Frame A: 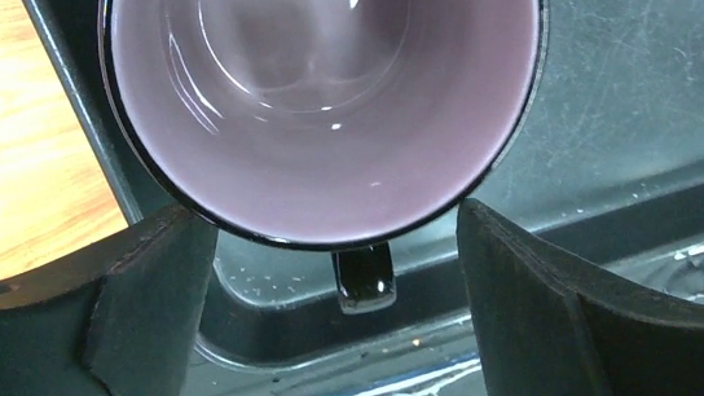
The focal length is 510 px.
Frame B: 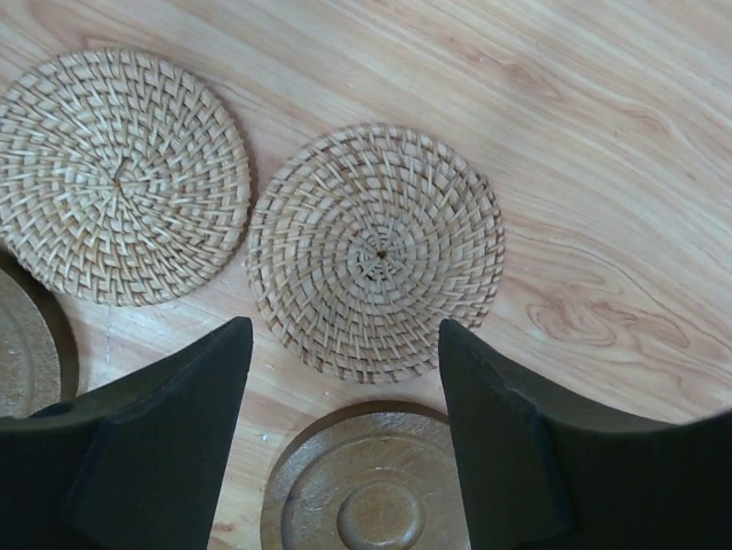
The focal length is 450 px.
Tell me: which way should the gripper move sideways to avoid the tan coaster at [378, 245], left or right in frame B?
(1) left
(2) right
(1)
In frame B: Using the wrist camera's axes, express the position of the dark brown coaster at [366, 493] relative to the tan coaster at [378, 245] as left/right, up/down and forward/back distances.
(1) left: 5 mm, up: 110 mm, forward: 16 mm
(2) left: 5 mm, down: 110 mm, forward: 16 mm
(2)
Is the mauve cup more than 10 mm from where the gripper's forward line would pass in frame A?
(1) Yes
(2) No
(1)
